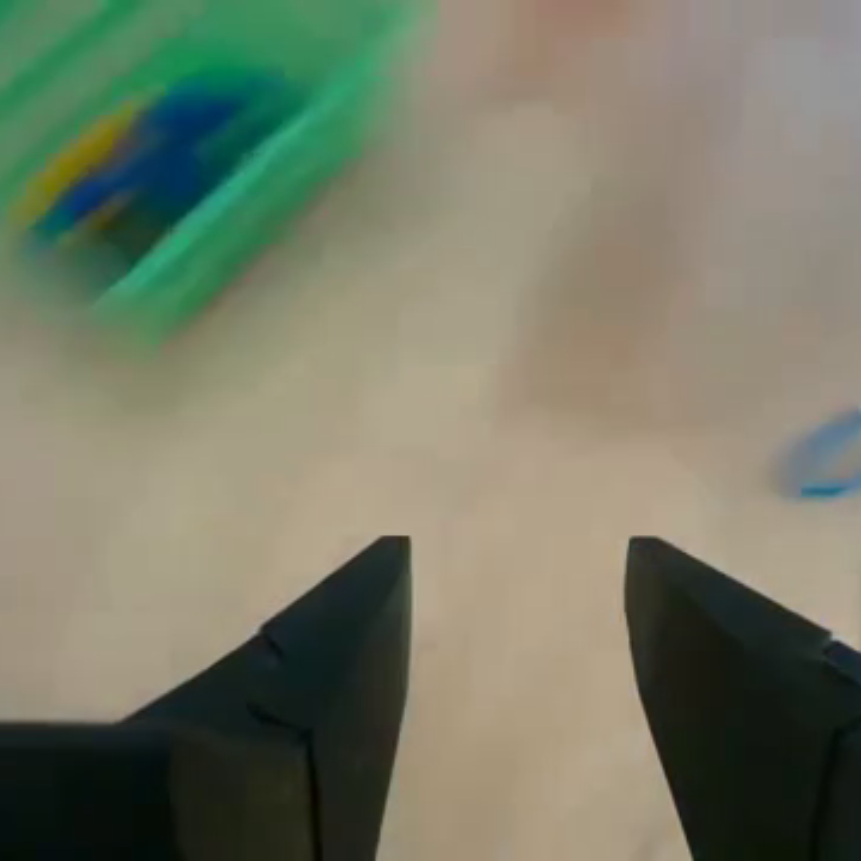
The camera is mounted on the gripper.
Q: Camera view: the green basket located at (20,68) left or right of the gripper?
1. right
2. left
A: 2.
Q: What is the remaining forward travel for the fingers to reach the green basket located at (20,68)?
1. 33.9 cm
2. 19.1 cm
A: 2.
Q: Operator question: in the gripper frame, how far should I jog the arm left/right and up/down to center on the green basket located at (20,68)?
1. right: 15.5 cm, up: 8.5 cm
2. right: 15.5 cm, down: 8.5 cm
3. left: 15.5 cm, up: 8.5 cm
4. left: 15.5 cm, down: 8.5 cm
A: 3.
